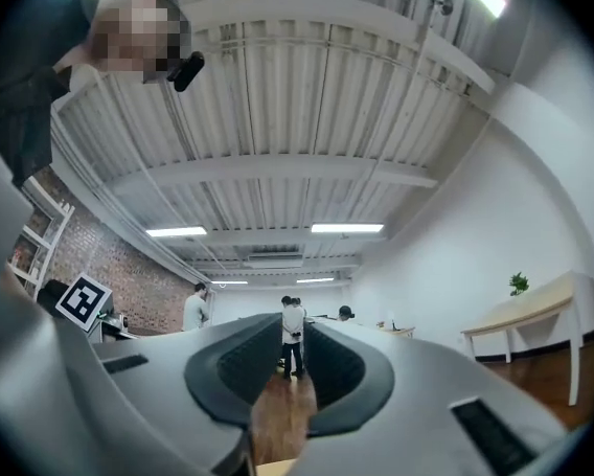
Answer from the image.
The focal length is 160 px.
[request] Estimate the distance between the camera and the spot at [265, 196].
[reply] 246 cm
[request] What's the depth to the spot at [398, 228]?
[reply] 289 cm
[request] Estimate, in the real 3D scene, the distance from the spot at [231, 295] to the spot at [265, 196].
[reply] 372 cm
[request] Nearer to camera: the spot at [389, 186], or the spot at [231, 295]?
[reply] the spot at [389, 186]
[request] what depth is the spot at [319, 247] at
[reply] 415 cm
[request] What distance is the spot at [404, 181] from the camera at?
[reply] 189 cm
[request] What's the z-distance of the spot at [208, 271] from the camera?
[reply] 471 cm
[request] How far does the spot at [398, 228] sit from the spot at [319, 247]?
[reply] 198 cm
